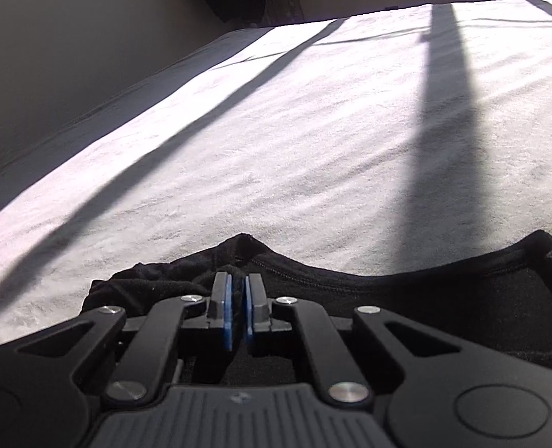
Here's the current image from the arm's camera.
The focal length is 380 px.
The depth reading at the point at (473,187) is twenty-four centimetres.
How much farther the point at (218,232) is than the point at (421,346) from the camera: twenty-one centimetres.
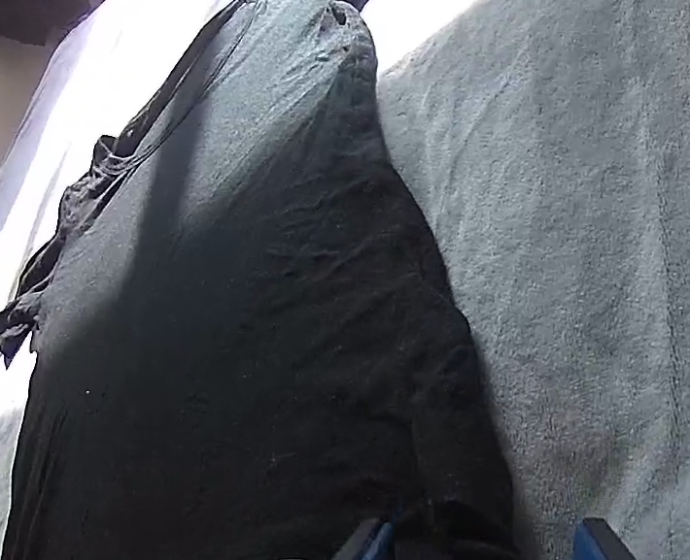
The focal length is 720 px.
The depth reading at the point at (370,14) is thirty-seven centimetres.
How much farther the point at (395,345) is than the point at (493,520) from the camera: seven centimetres.
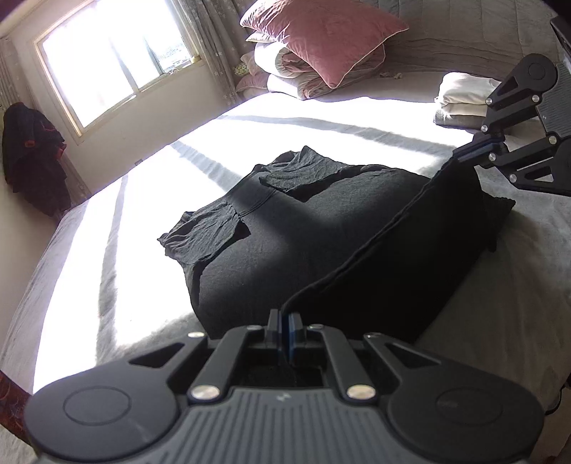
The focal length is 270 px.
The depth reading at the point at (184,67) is one hundred ninety-three centimetres.
